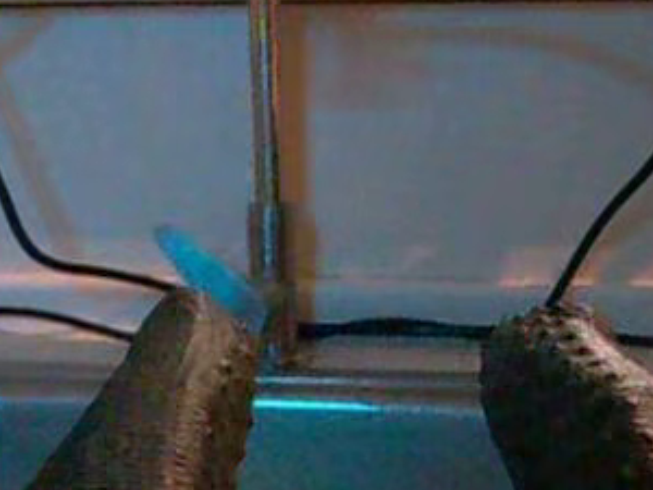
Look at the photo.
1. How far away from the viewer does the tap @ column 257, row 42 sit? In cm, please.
44.3 cm
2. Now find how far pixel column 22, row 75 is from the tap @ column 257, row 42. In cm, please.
16.2 cm
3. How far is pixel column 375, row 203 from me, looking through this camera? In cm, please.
51.7 cm
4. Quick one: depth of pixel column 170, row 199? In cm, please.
52.1 cm
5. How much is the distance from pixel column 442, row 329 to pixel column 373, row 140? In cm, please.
12.0 cm
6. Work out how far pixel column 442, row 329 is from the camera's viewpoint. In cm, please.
51.9 cm
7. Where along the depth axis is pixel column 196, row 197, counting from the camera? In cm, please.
51.8 cm
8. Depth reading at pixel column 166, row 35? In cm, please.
50.5 cm
